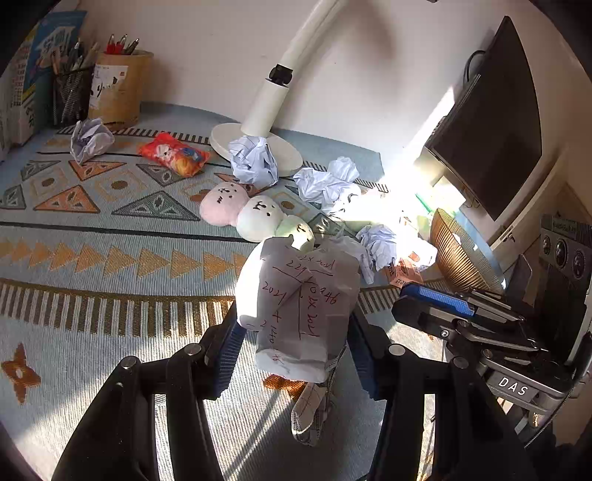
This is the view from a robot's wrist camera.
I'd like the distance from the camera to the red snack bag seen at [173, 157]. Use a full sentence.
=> Measured from the camera, the red snack bag seen at [173, 157] is 20.8 centimeters away.
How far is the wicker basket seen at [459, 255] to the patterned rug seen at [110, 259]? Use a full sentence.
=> The Euclidean distance from the wicker basket seen at [459, 255] to the patterned rug seen at [110, 259] measures 42.8 centimeters.
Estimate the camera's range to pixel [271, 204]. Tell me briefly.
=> Pixel [271, 204] appears at a camera distance of 20.6 centimeters.
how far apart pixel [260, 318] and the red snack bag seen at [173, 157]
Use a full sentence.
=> Measured point to point, pixel [260, 318] and the red snack bag seen at [173, 157] are 20.9 centimeters apart.
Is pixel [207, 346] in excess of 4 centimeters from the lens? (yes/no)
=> Yes
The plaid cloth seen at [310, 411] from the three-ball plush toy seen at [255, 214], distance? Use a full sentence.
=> The three-ball plush toy seen at [255, 214] lies at a distance from the plaid cloth seen at [310, 411] of about 15.7 centimeters.
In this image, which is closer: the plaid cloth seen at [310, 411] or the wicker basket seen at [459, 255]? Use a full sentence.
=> Of the plaid cloth seen at [310, 411] and the wicker basket seen at [459, 255], the shallower in depth is the plaid cloth.
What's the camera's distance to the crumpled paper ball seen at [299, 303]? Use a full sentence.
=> The depth of the crumpled paper ball seen at [299, 303] is 8.7 centimeters.
